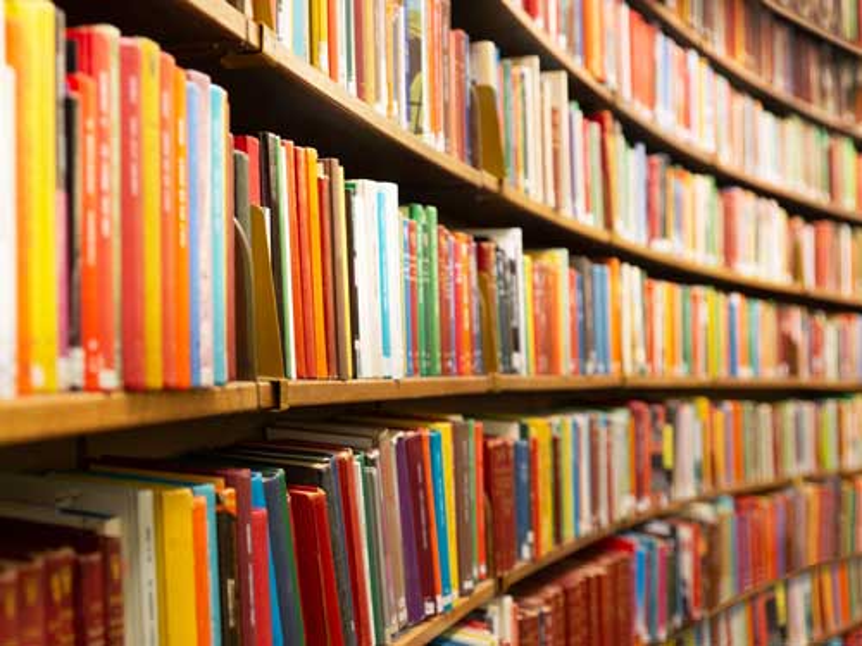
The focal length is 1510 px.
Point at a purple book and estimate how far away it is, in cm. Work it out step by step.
Position in the image: (409, 536)
Edge pixels: (400, 434), (416, 622)
Apparent span = √((416 − 400)² + (622 − 434)²) = 189 px
True span ≈ 19.0 cm
Distance = focal length × true span / apparent span = 1510 × 19.0 / 189 = 151.8 cm
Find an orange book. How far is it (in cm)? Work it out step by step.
Position in the image: (166, 214)
Edge pixels: (162, 52), (169, 386)
Apparent span = √((169 − 162)² + (386 − 52)²) = 334 px
True span ≈ 23.2 cm
Distance = focal length × true span / apparent span = 1510 × 23.2 / 334 = 104.9 cm
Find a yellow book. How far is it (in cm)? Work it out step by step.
Position in the image: (150, 217)
Edge pixels: (147, 38), (154, 386)
Apparent span = √((154 − 147)² + (386 − 38)²) = 348 px
True span ≈ 23.7 cm
Distance = focal length × true span / apparent span = 1510 × 23.7 / 348 = 102.8 cm
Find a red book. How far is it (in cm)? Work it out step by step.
Position in the image: (106, 205)
Edge pixels: (99, 26), (106, 388)
Apparent span = √((106 − 99)² + (388 − 26)²) = 362 px
True span ≈ 23.7 cm
Distance = focal length × true span / apparent span = 1510 × 23.7 / 362 = 98.9 cm
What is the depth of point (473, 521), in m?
1.707
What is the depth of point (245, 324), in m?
1.165
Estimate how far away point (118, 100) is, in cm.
100.4
